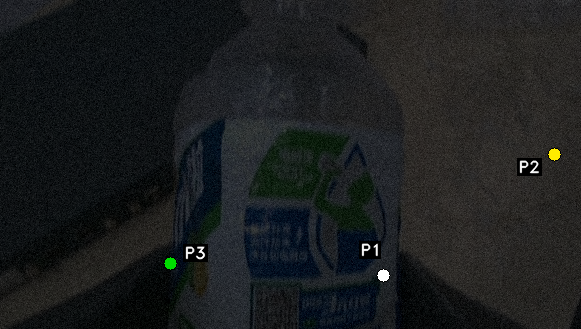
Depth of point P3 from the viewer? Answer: 13.7cm.
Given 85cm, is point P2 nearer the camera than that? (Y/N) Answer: Y.
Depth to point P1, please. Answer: 11.6cm.
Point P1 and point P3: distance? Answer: 6.3cm.
